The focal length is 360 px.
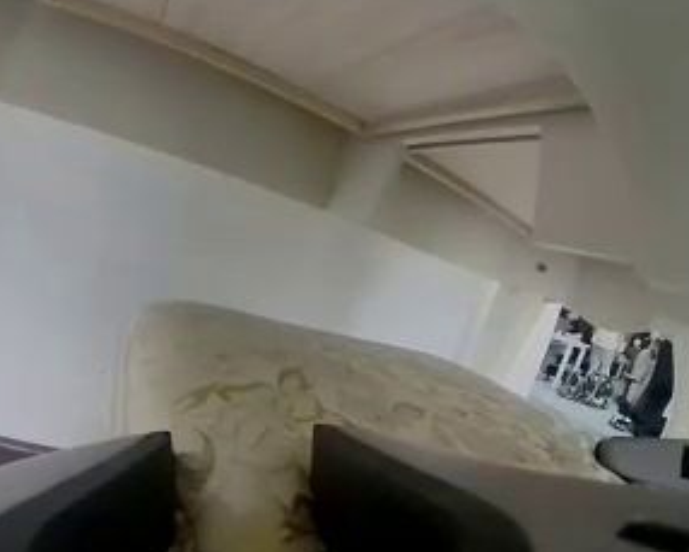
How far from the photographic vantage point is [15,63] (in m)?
0.198

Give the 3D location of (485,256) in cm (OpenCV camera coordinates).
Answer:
(22.7, -3.0, 59.5)

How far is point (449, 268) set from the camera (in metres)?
0.699

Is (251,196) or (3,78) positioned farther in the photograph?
(251,196)

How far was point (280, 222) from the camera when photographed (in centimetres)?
50.0

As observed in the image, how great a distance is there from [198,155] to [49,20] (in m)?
0.186

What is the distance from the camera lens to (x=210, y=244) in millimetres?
455

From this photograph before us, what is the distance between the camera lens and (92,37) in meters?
0.228

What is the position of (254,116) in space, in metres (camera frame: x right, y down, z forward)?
(-0.081, -0.153, 0.323)

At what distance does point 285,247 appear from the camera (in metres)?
0.513

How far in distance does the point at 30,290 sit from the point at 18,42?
0.295 meters

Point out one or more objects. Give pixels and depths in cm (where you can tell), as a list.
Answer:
- stool (415, 425)
- wall (56, 266): 35.5 cm

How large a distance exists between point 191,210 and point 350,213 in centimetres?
20.5

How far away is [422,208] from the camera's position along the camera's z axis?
1.549 ft

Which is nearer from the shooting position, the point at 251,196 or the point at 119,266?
the point at 119,266

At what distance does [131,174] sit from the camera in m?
0.379

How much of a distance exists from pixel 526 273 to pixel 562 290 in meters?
0.072
